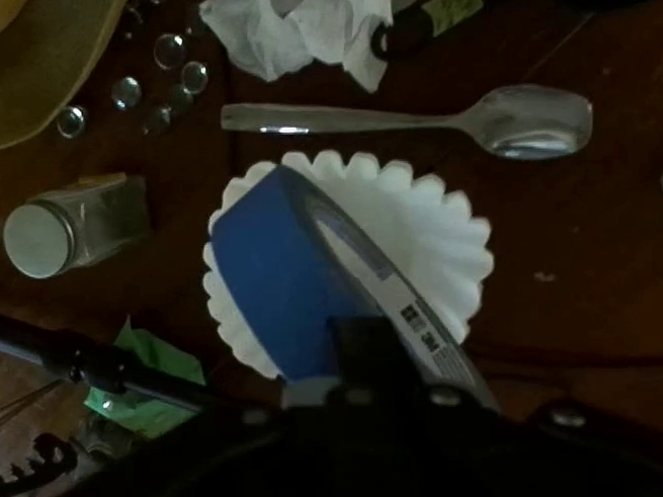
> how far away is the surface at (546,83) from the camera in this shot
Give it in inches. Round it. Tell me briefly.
The surface at (546,83) is at a depth of 17 inches.
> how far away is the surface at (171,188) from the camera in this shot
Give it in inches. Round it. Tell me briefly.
The surface at (171,188) is at a depth of 19 inches.
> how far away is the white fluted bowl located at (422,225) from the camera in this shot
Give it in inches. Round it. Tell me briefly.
The white fluted bowl located at (422,225) is at a depth of 17 inches.
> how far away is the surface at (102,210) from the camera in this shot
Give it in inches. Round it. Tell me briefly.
The surface at (102,210) is at a depth of 17 inches.
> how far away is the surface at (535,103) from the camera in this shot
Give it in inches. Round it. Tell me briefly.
The surface at (535,103) is at a depth of 16 inches.
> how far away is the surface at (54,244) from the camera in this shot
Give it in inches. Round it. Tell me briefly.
The surface at (54,244) is at a depth of 16 inches.
